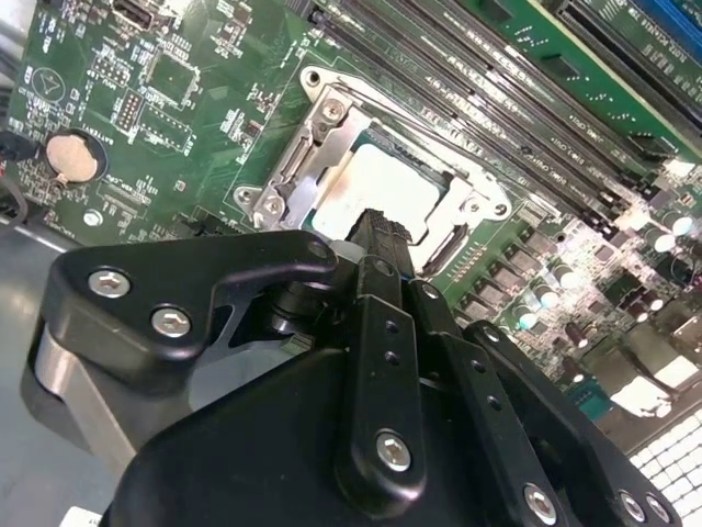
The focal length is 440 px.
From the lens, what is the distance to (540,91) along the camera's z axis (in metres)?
0.163

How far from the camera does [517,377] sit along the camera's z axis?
0.339 feet

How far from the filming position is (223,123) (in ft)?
0.565

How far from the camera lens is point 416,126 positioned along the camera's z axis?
170 millimetres

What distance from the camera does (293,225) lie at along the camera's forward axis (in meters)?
0.184

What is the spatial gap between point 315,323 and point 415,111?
9.8 centimetres

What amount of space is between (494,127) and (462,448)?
0.131m

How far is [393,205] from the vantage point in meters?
0.178

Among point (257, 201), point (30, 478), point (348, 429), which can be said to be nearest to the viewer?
point (348, 429)

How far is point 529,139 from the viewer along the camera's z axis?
170 mm

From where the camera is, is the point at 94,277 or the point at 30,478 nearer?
the point at 94,277

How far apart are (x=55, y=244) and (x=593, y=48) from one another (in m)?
0.231

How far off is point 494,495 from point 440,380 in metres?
0.030

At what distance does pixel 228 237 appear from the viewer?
96 mm

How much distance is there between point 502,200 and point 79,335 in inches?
6.41

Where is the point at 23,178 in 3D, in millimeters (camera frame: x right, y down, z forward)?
(-139, -36, 184)

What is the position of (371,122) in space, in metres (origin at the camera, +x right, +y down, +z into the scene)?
(0.009, -0.053, 0.166)

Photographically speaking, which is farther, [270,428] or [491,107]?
[491,107]

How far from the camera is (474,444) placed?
0.075m

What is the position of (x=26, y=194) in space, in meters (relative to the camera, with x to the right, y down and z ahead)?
(-0.140, -0.029, 0.188)

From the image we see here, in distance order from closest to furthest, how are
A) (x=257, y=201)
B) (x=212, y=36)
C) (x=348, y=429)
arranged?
1. (x=348, y=429)
2. (x=212, y=36)
3. (x=257, y=201)

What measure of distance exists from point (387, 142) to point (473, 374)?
0.108 meters
